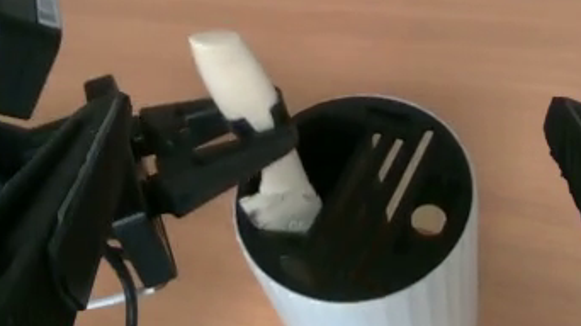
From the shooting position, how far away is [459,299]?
1.185ft

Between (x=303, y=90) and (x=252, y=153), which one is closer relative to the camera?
(x=252, y=153)

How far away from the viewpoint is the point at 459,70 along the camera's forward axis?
0.643 m

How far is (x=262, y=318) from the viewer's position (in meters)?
0.520

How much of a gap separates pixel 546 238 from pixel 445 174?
0.227 meters

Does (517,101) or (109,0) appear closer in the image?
(517,101)

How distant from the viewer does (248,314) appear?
52.6 cm

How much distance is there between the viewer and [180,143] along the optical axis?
0.929 feet

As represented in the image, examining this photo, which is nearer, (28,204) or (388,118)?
(28,204)

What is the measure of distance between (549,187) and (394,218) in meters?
0.278

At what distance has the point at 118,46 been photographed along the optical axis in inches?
32.66

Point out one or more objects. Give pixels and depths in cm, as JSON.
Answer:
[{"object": "holder", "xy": [391, 314], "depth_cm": 31.7}]

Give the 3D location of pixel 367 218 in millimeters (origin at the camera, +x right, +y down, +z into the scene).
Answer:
(45, 32, 324)

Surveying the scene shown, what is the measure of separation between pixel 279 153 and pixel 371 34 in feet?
1.573

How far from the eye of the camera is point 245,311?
1.733 feet

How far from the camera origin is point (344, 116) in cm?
37.2

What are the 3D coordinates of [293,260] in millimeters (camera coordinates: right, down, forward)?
(1, 55, 320)

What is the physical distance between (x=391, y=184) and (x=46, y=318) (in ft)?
0.886
